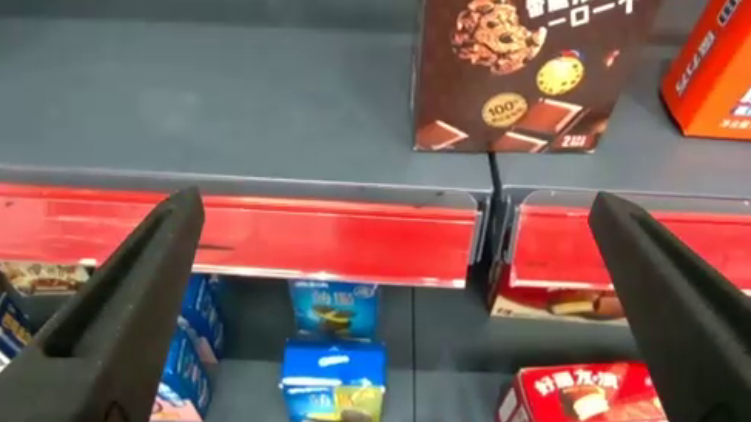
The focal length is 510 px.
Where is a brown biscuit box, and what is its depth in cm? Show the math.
Location: (540, 13)
Endpoints: (418, 48), (637, 48)
Size in the image = 637 - 418 = 219 px
Actual size: about 8.9 cm
Depth = focal length * actual size / size in the image = 510 * 8.9 / 219 = 20.7 cm
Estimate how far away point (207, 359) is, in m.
0.545
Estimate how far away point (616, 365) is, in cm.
47.9
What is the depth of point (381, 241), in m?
0.237
